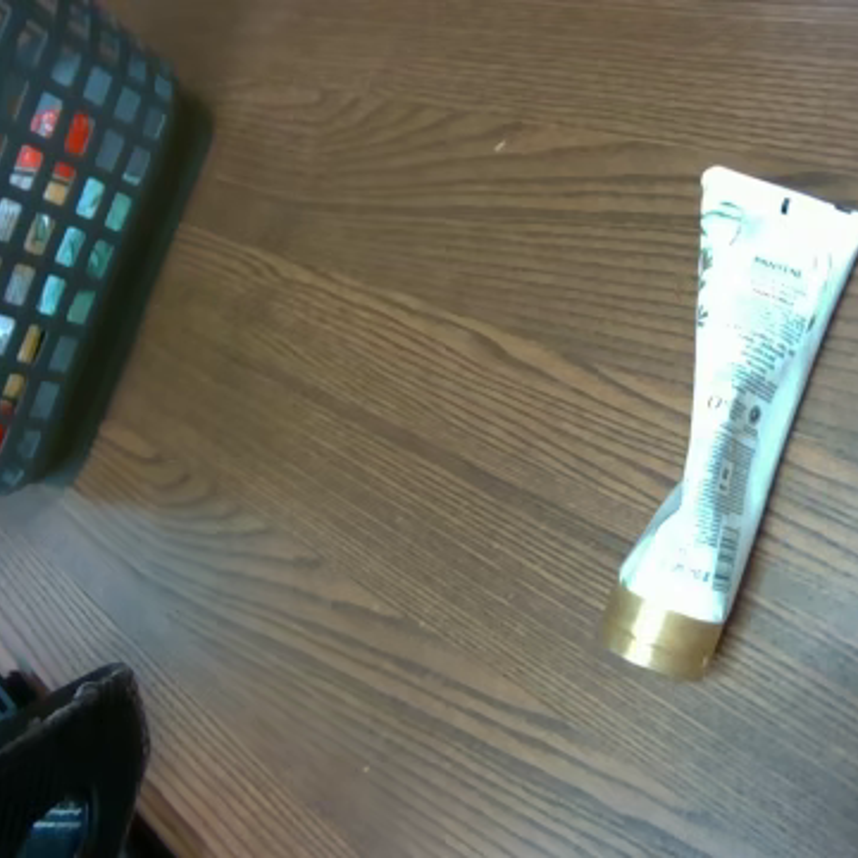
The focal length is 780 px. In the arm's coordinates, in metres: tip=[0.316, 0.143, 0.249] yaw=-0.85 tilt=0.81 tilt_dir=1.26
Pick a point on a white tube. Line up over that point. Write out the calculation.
White tube: at (785, 239)
Spot straight below the gripper: (814, 644)
Offset right in the picture: about 0.007 m (measured parallel to the ground, though from here the point appears left of the landing spot)
Offset up in the picture: about 0.161 m
Picture right, in the arm's axes = (cos(yaw), sin(yaw)) = (cos(-0.85), sin(-0.85)) = (0.660, -0.751)
Picture up, in the arm's axes = (-sin(yaw), cos(yaw)) = (0.751, 0.660)
Move = offset right * picture right + offset up * picture up = 0.007 * (0.660, -0.751) + 0.161 * (0.751, 0.660) = (0.126, 0.101) m
New position = tip + move = (0.316, 0.143) + (0.126, 0.101) = (0.442, 0.244) m
Length of the move = sqrt(0.126^2 + 0.101^2) = 0.161 m
Lined up to begin with (within 0.02 m)? 0.161 >= 0.02, so no
